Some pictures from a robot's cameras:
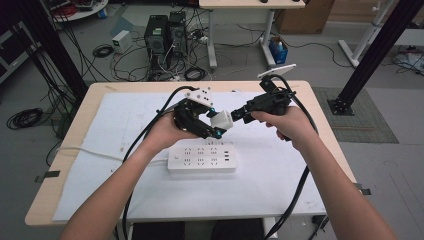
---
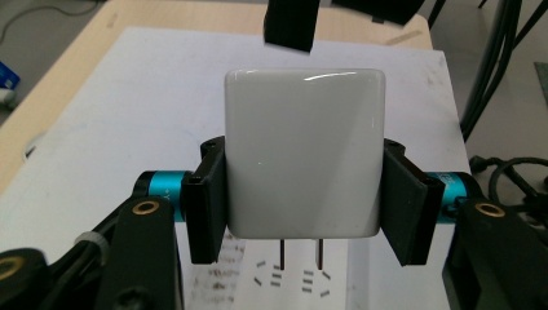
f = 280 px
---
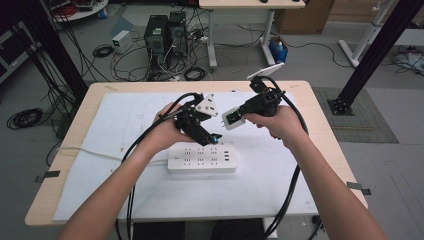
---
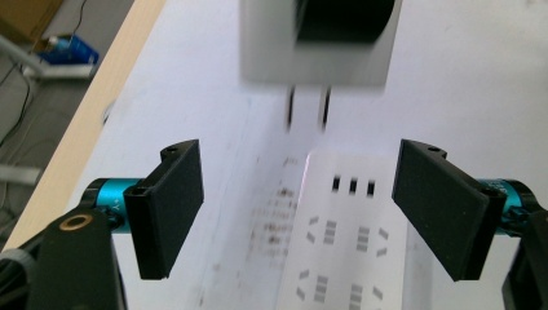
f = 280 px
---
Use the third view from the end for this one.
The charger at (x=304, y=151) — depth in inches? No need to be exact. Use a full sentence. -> Judging by eye, the charger at (x=304, y=151) is 3 inches from the camera.
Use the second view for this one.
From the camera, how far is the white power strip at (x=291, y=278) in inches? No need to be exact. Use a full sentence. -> The z-distance from the camera to the white power strip at (x=291, y=278) is 9 inches.
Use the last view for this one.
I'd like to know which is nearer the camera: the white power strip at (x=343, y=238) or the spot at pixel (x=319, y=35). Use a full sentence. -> Of the white power strip at (x=343, y=238) and the spot at pixel (x=319, y=35), the one in front from the camera's view is the spot at pixel (x=319, y=35).
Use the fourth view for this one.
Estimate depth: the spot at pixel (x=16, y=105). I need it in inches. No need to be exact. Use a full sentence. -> Looking through the camera, the spot at pixel (x=16, y=105) is about 68 inches away.
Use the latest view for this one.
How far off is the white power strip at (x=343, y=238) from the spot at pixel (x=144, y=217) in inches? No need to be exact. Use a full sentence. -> distance from the spot at pixel (x=144, y=217) to the white power strip at (x=343, y=238) is roughly 7 inches
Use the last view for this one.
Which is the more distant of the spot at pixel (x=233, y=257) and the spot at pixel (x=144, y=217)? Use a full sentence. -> When the spot at pixel (x=233, y=257) and the spot at pixel (x=144, y=217) are compared by camera distance, the farther is the spot at pixel (x=233, y=257).
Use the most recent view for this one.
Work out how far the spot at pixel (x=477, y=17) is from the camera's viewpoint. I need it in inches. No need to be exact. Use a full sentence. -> From the lens, the spot at pixel (x=477, y=17) is about 12 inches away.
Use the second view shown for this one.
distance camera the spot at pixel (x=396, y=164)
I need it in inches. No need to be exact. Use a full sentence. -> The spot at pixel (x=396, y=164) lies at roughly 3 inches from the camera.
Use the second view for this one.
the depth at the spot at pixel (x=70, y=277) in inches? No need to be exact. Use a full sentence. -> From the lens, the spot at pixel (x=70, y=277) is about 2 inches away.
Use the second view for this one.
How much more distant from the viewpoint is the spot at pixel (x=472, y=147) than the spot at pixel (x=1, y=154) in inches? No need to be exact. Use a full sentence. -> Depth-wise, the spot at pixel (x=472, y=147) exceeds the spot at pixel (x=1, y=154) by 38 inches.
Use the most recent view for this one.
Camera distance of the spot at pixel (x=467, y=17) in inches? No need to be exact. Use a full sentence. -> The camera is separated from the spot at pixel (x=467, y=17) by 12 inches.
